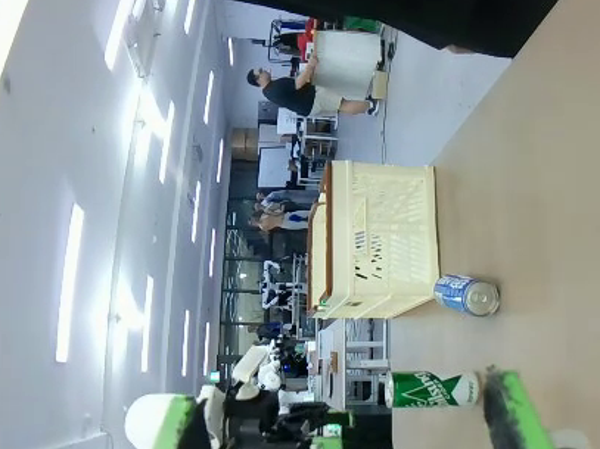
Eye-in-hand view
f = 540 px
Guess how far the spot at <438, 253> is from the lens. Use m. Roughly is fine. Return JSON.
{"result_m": 0.9}
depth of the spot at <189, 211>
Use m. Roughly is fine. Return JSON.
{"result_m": 4.6}
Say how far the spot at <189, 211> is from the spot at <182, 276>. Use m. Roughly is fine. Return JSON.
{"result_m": 0.6}
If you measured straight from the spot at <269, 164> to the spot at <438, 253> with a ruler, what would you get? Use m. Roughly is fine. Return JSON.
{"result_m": 3.8}
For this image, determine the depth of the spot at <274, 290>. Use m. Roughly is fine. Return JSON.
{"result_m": 4.6}
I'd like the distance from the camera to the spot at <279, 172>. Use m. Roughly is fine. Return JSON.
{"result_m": 4.6}
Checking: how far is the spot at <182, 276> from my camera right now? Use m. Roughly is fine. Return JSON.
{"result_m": 4.5}
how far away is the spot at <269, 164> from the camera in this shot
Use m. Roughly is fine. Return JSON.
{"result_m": 4.6}
